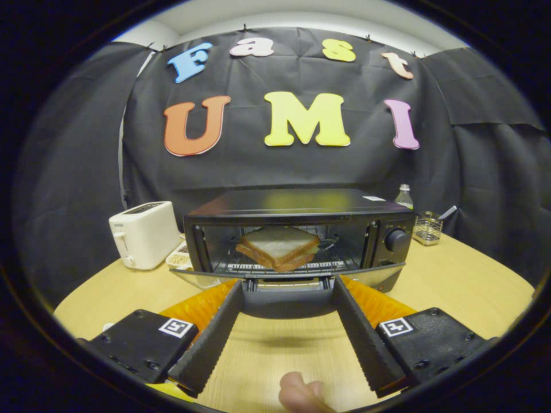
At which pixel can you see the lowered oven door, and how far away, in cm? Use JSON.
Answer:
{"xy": [287, 295], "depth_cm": 12.7}

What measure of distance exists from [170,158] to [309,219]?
68.1 cm

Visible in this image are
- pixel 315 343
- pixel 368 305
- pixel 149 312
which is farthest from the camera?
pixel 315 343

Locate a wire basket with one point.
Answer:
(427, 228)

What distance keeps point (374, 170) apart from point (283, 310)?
69.8 centimetres

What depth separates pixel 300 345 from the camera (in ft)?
0.584

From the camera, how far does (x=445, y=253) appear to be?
1.128 ft

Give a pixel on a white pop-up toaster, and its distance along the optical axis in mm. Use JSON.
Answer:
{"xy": [144, 234], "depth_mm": 354}

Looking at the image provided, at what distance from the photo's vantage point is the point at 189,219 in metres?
0.217

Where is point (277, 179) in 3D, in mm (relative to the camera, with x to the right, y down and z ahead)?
(6, -108, 658)

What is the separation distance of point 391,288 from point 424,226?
334 millimetres

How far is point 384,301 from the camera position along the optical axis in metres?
0.088

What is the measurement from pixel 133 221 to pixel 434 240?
2.611ft

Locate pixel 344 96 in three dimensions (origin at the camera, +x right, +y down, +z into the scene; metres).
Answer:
(0.289, -0.568, 0.655)

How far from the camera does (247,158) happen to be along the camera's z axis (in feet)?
2.150

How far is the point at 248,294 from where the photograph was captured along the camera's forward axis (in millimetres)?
132

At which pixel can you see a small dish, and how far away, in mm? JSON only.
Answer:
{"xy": [178, 258], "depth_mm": 409}

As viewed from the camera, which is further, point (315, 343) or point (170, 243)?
point (170, 243)

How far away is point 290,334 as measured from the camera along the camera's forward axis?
20.3 centimetres

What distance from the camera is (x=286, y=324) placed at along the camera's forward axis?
0.225 metres

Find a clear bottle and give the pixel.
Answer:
(404, 197)

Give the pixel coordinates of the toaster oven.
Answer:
(296, 235)

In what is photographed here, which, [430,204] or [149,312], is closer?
[149,312]
